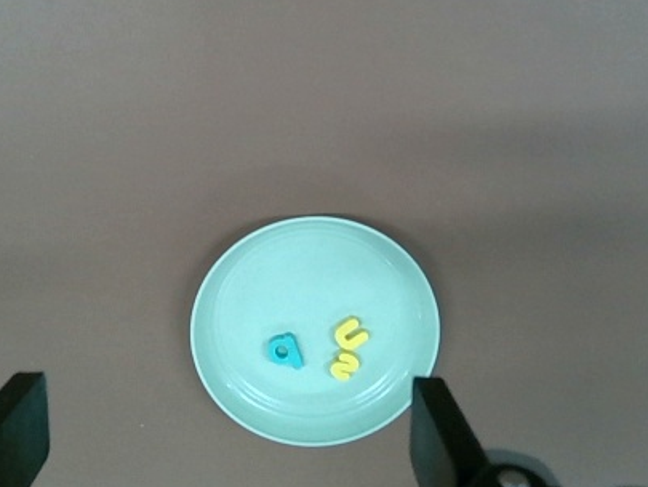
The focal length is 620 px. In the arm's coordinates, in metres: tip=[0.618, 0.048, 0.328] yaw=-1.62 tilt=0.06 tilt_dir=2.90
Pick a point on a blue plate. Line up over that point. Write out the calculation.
Blue plate: pixel (301, 274)
Where the gripper would land: (262, 167)
Error right in the image ≈ 0.030 m
Error up in the image ≈ -0.089 m
Image right, in the arm's axes = (cos(yaw), sin(yaw)) = (cos(-1.62), sin(-1.62)) = (-0.049, -0.999)
Image up, in the arm's axes = (-sin(yaw), cos(yaw)) = (0.999, -0.049)
Move = error right * image right + error up * image up = 0.030 * (-0.049, -0.999) + (-0.089) * (0.999, -0.049) = (-0.090, -0.026) m
New position = tip + move = (0.618, 0.048) + (-0.090, -0.026) = (0.528, 0.022) m
Length of the move = sqrt((-0.090)^2 + (-0.026)^2) = 0.094 m
Lined up already (within 0.02 m)? 0.094 >= 0.02, so no
